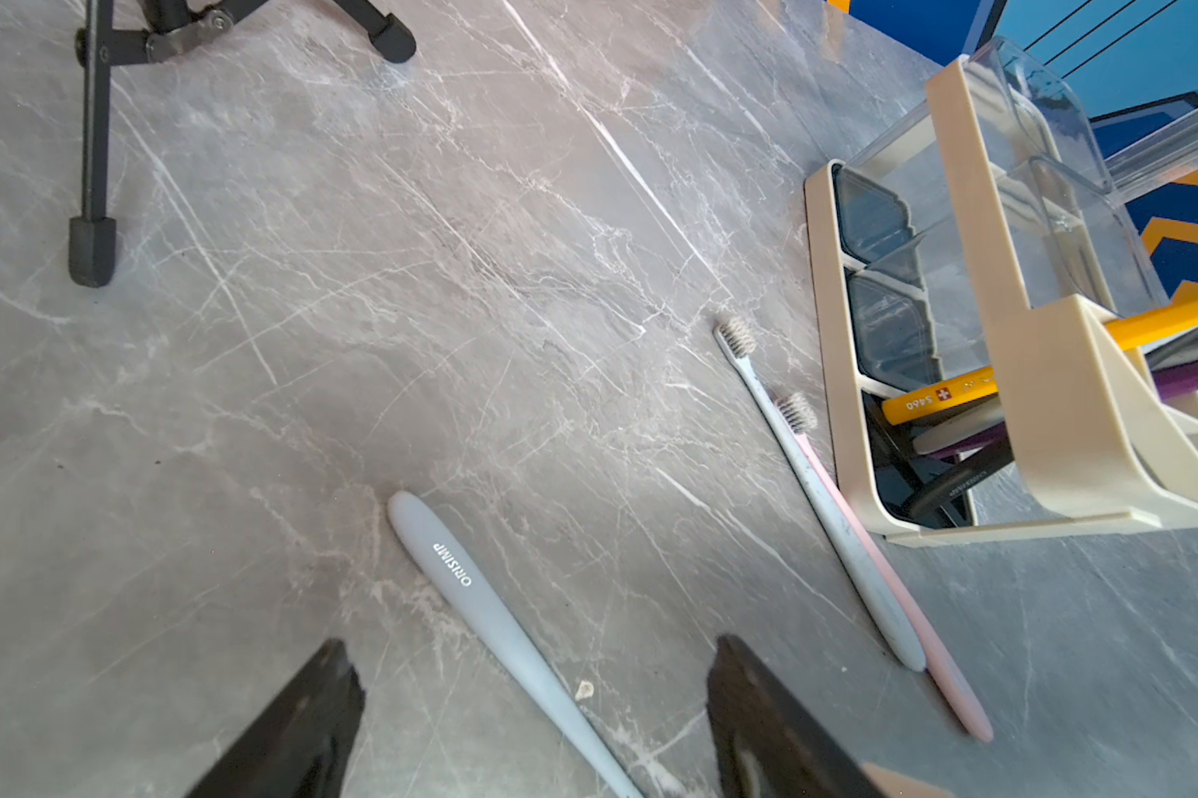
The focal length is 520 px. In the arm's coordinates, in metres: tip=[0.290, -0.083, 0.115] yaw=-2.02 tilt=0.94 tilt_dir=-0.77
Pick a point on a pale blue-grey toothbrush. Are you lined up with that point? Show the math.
Pale blue-grey toothbrush: pixel (476, 598)
Going straight down, the gripper lands at: (421, 637)
Offset right in the picture ≈ 0.020 m
Offset up in the picture ≈ 0.012 m
Picture right, in the arm's axes = (cos(yaw), sin(yaw)) = (cos(-2.02), sin(-2.02)) = (-0.434, -0.901)
Picture up, in the arm's axes = (-sin(yaw), cos(yaw)) = (0.901, -0.434)
Move = offset right * picture right + offset up * picture up = 0.020 * (-0.434, -0.901) + 0.012 * (0.901, -0.434) = (0.002, -0.023) m
Goal = tip + move = (0.290, -0.083) + (0.002, -0.023) = (0.292, -0.106) m
Distance to move = sqrt(0.002^2 + (-0.023)^2) = 0.023 m
Lined up (within 0.02 m)? 0.023 >= 0.02, so no
